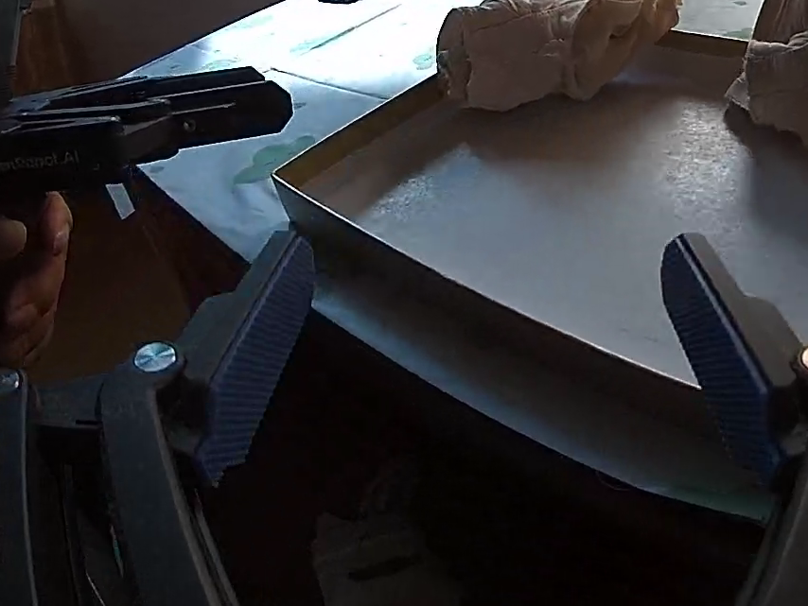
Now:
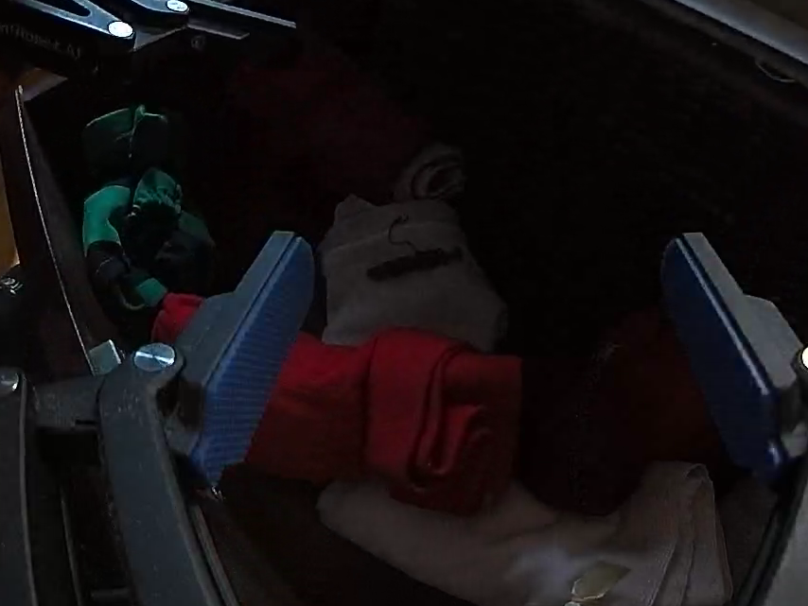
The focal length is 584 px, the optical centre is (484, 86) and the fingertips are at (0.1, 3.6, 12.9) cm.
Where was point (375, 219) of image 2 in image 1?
[347, 534]
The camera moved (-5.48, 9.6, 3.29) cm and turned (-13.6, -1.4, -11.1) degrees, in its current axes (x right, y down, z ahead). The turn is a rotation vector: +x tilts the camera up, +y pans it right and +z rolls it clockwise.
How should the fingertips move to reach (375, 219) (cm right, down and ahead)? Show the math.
Match in image 1: (347, 534)
Lens distortion: too large to triangulate
Depth by eye: about 24.4 cm
Right of the camera: about -4.7 cm
Down from the camera: about 5.7 cm
From the fingertips = (right, down, depth) - fingertips = (-4.7, 5.7, 24.4) - (0.1, 3.6, 12.9) = (-4.8, 2.1, 11.5) cm
Between the fingers? no
